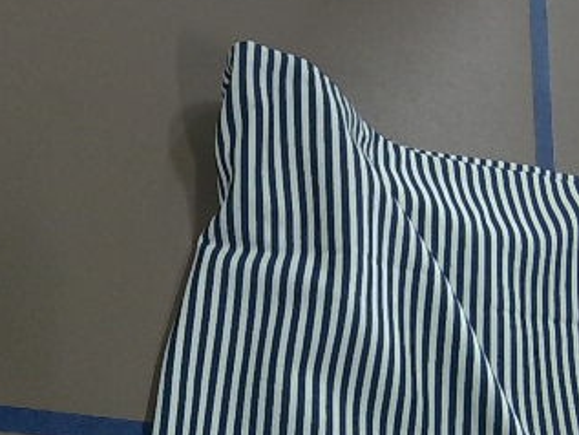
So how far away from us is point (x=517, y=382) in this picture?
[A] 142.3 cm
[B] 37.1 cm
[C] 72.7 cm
[B]
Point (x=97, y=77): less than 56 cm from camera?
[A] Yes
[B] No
[A]
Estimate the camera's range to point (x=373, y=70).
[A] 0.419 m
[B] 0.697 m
[A]
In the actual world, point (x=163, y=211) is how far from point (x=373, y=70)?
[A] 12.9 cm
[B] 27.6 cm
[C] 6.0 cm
[A]
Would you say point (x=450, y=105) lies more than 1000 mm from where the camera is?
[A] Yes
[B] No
[B]
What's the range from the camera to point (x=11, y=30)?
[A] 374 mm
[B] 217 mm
[A]
